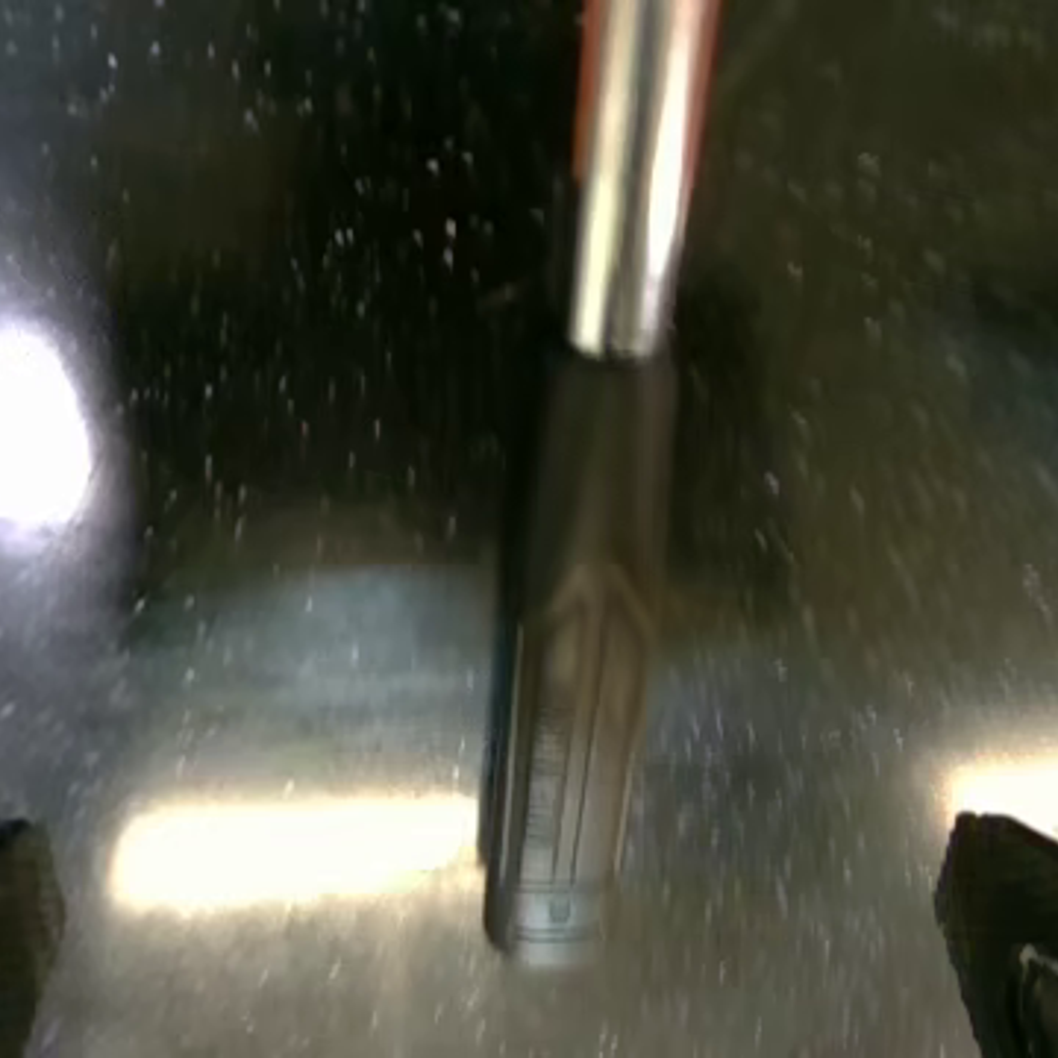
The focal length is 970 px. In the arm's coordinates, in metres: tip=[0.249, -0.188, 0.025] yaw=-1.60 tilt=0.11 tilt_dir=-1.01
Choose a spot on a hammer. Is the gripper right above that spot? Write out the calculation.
Hammer: pixel (577, 589)
Spot straight below the gripper: (488, 705)
Error right in the picture: about 0.009 m
Error up in the picture: about 0.018 m
Picture right, in the arm's axes = (cos(yaw), sin(yaw)) = (cos(-1.60), sin(-1.60)) = (-0.029, -1.000)
Picture up, in the arm's axes = (-sin(yaw), cos(yaw)) = (1.000, -0.029)
Move = error right * picture right + error up * picture up = 0.009 * (-0.029, -1.000) + 0.018 * (1.000, -0.029) = (0.018, -0.010) m
Goal = tip + move = (0.249, -0.188) + (0.018, -0.010) = (0.267, -0.198) m
Distance to move = sqrt(0.018^2 + (-0.010)^2) = 0.021 m
Lined up (within 0.02 m)? 0.021 >= 0.02, so no
